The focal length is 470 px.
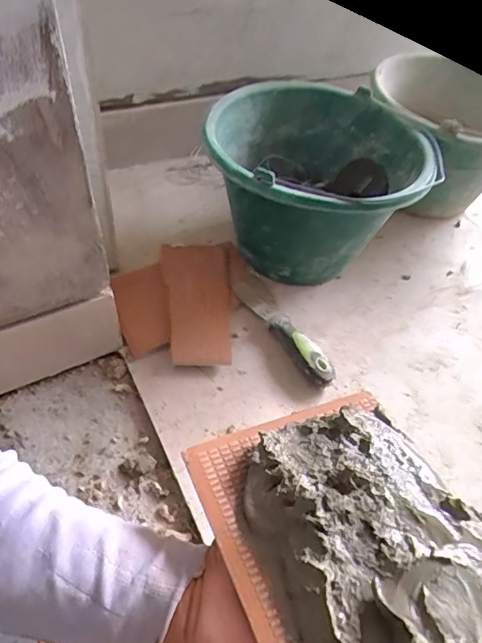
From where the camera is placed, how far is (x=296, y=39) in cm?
67.8

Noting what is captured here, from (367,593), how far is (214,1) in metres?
0.678

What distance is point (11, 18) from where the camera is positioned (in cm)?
27.0

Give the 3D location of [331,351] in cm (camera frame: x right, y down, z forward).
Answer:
(11.0, 3.6, 56.9)

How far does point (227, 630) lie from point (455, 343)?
476 millimetres

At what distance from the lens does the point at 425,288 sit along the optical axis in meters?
0.645

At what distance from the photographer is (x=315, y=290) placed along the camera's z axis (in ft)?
2.035

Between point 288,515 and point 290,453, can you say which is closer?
point 288,515

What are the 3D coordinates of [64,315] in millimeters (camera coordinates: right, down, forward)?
(-175, -6, 467)

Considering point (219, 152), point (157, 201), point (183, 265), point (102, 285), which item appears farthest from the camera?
point (157, 201)

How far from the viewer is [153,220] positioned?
691 mm

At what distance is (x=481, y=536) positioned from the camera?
0.243 metres

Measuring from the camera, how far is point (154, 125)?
2.373ft

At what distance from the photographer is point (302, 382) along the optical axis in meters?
0.525

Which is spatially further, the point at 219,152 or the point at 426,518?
the point at 219,152

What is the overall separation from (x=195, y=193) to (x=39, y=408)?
386 millimetres

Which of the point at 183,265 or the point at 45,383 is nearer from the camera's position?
the point at 45,383

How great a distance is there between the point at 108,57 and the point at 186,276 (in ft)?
1.067

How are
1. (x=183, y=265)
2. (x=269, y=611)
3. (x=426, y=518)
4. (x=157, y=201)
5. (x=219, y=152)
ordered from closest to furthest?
(x=269, y=611) → (x=426, y=518) → (x=219, y=152) → (x=183, y=265) → (x=157, y=201)

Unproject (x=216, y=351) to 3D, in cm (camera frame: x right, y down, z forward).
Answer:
(-2.8, 3.5, 54.1)

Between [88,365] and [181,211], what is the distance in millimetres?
274

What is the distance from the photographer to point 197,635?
22.6 cm
